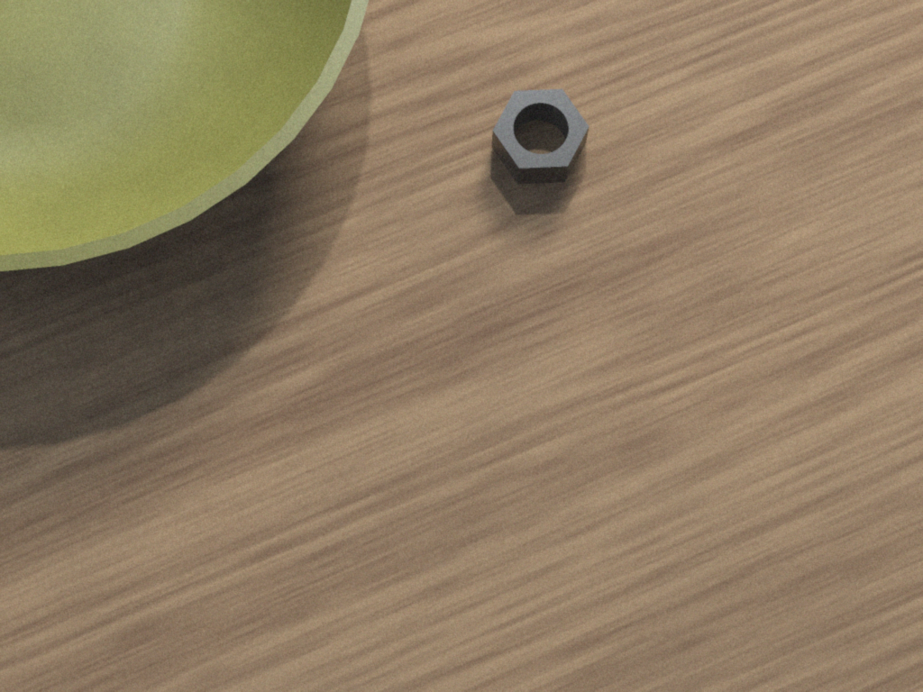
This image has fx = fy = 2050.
What depth would a depth sensor at the camera report for the nut seen at column 552, row 113? Roughly is fine.
Answer:
The camera is separated from the nut seen at column 552, row 113 by 16 inches.
What depth would a depth sensor at the camera report for the point at column 313, row 377? Roughly is fine.
Answer:
The camera is separated from the point at column 313, row 377 by 15 inches.
What depth would a depth sensor at the camera report for the point at column 26, row 521? Roughly is fine.
Answer:
The camera is separated from the point at column 26, row 521 by 15 inches.
What depth would a depth sensor at the camera report for the point at column 70, row 59? Roughly is fine.
Answer:
The camera is separated from the point at column 70, row 59 by 16 inches.
What depth would a depth sensor at the camera report for the point at column 159, row 175? Roughly is fine.
Answer:
The camera is separated from the point at column 159, row 175 by 15 inches.
What depth would a depth sensor at the camera report for the point at column 462, row 355? Roughly is fine.
Answer:
The camera is separated from the point at column 462, row 355 by 15 inches.
How far apart are the point at column 462, row 355 and the nut seen at column 552, row 113 in real space, point to point? Roughly is fine.
Answer:
The straight-line distance between the point at column 462, row 355 and the nut seen at column 552, row 113 is 2 inches.
